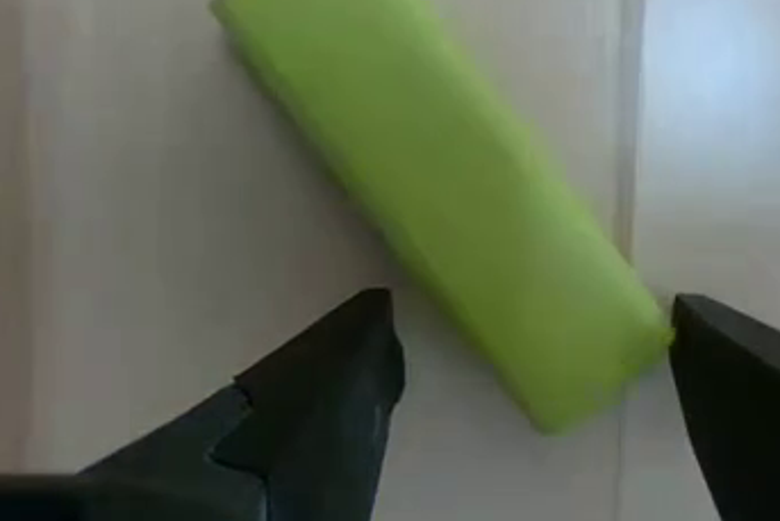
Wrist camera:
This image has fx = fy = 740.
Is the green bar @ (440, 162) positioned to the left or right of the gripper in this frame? left
